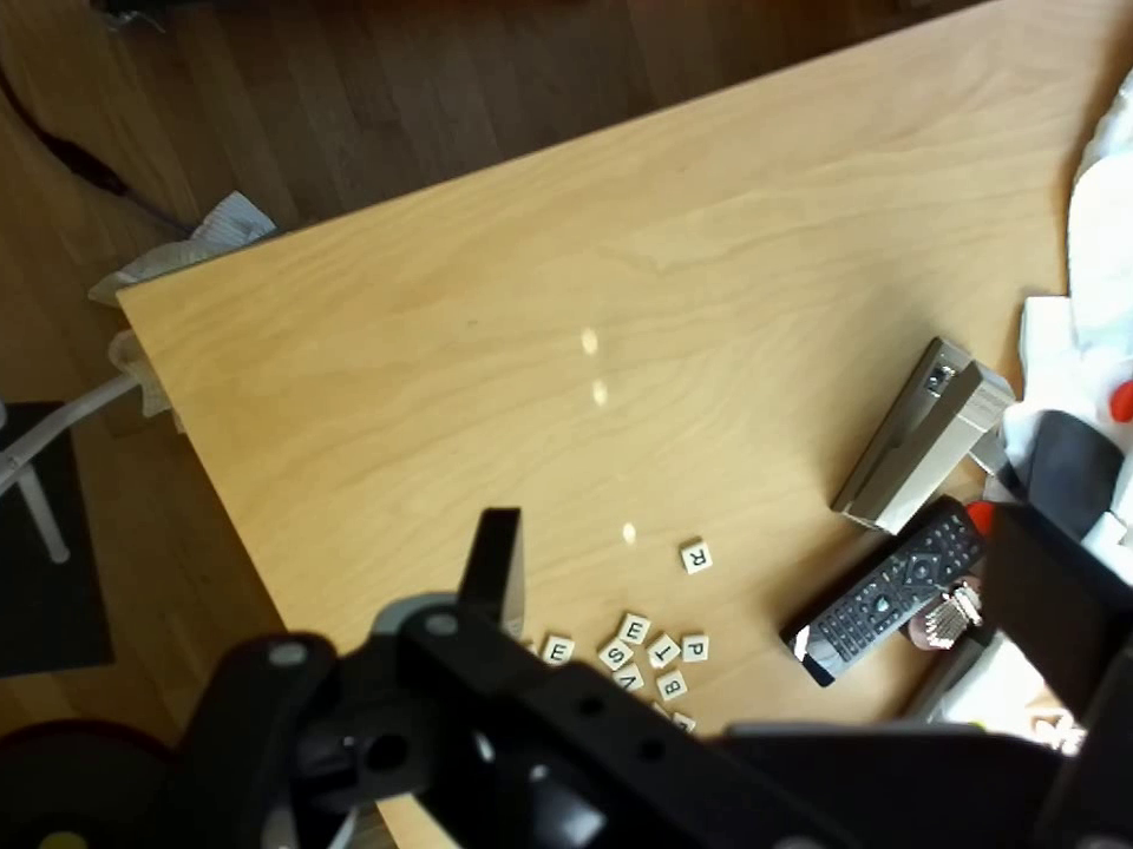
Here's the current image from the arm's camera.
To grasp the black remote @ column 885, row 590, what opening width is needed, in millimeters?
53 mm or so.
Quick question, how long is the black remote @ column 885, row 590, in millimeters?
around 159 mm
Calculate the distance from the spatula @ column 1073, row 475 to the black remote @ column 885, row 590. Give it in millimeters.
191 mm
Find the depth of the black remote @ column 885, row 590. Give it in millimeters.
About 612 mm from the camera.
